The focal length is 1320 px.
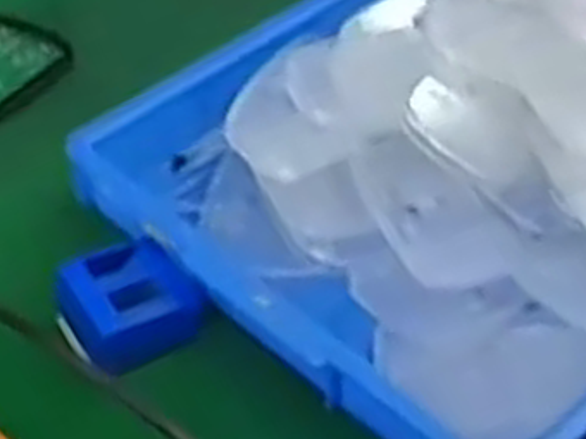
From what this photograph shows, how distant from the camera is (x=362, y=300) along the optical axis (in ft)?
2.047

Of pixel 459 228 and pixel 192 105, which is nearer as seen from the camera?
pixel 459 228

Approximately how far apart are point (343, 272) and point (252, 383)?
69 millimetres

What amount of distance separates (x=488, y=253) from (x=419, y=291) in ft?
0.139

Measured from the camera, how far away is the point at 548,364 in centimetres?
60.6

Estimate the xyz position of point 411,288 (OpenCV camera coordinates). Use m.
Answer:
(0.056, 0.033, 0.629)

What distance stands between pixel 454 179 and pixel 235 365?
148mm

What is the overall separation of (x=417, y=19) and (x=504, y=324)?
204 millimetres

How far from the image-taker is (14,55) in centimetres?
77.4

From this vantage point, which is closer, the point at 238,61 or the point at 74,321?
the point at 74,321

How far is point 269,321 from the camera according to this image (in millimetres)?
582

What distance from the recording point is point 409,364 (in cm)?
61.2

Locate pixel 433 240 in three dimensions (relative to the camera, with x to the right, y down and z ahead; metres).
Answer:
(0.069, 0.010, 0.652)

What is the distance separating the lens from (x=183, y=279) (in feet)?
2.039

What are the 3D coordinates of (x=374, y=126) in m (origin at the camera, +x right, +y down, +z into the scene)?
(0.043, -0.049, 0.702)

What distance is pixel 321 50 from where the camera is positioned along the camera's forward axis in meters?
0.717

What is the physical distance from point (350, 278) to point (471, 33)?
16.0 cm

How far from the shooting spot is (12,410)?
0.633m

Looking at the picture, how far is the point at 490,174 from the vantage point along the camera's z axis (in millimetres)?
672

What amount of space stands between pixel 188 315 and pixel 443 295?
0.121m
